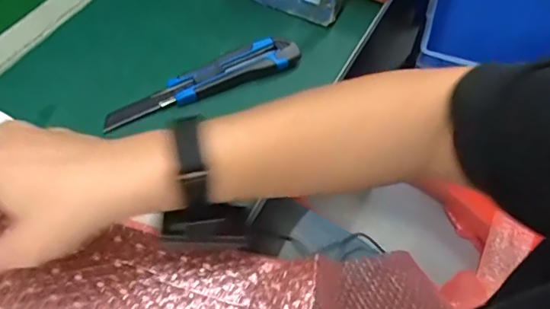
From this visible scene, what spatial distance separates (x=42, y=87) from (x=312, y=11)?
30.2cm

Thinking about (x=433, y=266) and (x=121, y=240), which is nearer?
(x=121, y=240)

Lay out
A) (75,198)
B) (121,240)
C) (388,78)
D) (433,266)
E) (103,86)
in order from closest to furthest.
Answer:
(75,198) → (388,78) → (121,240) → (103,86) → (433,266)

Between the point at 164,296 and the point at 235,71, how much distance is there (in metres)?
0.24

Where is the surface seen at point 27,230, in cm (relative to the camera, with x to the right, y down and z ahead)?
(-15.7, 4.8, 31.0)

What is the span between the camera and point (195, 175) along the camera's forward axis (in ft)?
1.04

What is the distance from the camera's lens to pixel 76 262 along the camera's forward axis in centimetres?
38.1

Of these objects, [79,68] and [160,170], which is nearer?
[160,170]

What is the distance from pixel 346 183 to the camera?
346mm

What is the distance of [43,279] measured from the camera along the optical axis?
1.224ft

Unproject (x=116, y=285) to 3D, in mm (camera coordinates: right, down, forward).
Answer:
(-120, 99, 373)

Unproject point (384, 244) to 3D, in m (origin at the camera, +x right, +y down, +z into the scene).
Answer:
(0.278, 0.229, 1.245)

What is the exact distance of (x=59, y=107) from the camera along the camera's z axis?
0.48 meters

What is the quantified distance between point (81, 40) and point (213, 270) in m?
0.29

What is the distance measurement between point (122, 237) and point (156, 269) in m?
0.04

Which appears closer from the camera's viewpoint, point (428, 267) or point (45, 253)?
point (45, 253)

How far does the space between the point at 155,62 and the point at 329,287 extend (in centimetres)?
29.5

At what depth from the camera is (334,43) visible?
0.59 metres

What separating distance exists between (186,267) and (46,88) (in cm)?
24.6

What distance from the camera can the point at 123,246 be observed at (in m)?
0.39

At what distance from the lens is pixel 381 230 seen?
1.23m

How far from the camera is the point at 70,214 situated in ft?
1.01

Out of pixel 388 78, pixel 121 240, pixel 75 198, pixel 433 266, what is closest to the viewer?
pixel 75 198
